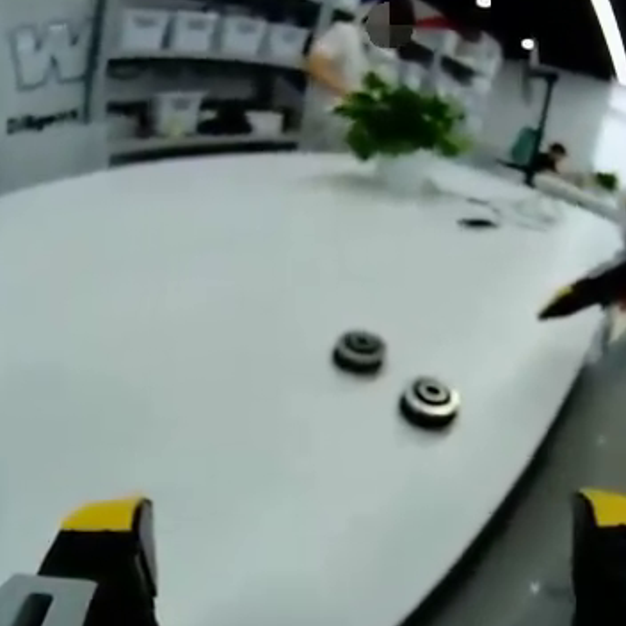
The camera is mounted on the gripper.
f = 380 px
If this picture were rotated 90 degrees clockwise, which of the potted plant at (402, 127) or the small metal wheel at (429, 402) would be further left?
[A] the potted plant
[B] the small metal wheel
Answer: [B]
Suppose a camera move to centre the small metal wheel at (429, 402) is too large. Which side of centre will the small metal wheel at (429, 402) end up on, left or right?
[A] left
[B] right
Answer: [A]
After a quarter turn clockwise of the image, which of the small metal wheel at (429, 402) or the potted plant at (402, 127) lies closer to the left edge?
[A] the potted plant
[B] the small metal wheel
Answer: [B]
